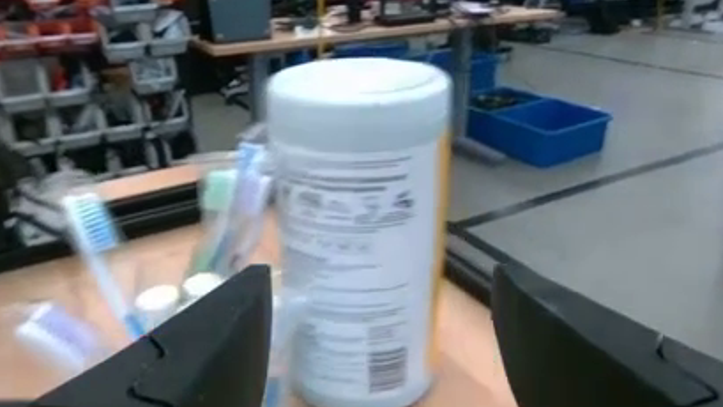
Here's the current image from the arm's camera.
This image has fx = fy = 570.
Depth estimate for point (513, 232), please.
239.6 centimeters, roughly.

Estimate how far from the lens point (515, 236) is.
Roughly 236.5 centimeters.

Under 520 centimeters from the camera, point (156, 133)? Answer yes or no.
Yes.

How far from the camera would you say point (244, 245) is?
33.2 centimeters.

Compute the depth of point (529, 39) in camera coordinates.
I'd say 567.4 centimeters.

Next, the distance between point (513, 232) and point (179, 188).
Straight line: 192.5 centimeters.

